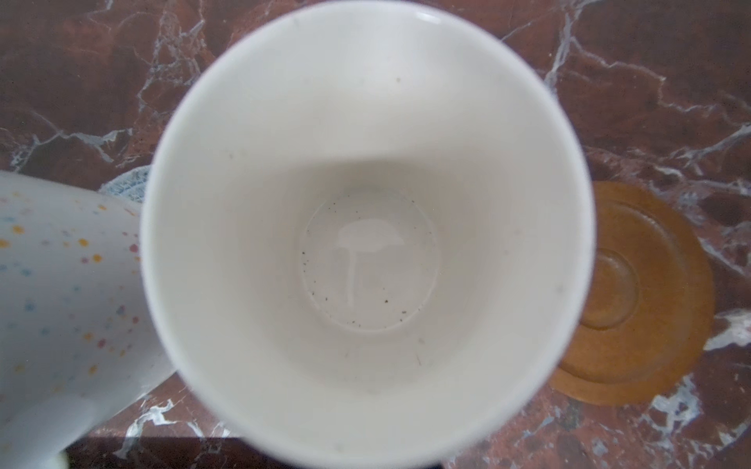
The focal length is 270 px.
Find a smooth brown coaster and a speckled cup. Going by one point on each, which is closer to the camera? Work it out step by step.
Smooth brown coaster: pixel (645, 323), depth ≈ 14.0 cm
Speckled cup: pixel (82, 355), depth ≈ 7.1 cm
Comparison: 7.1 < 14.0
Closer: speckled cup
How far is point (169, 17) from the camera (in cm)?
16.6
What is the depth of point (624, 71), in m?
0.16
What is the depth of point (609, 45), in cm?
15.8
